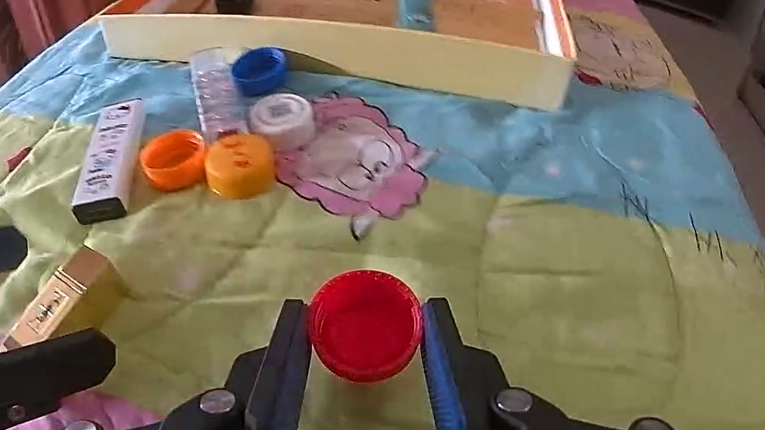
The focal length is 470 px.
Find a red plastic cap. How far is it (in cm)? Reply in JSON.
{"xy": [366, 317], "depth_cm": 12.6}
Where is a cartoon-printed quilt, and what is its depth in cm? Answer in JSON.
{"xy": [589, 239], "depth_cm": 17.2}
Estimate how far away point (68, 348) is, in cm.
10.4
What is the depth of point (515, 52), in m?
0.22
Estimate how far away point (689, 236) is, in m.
0.17
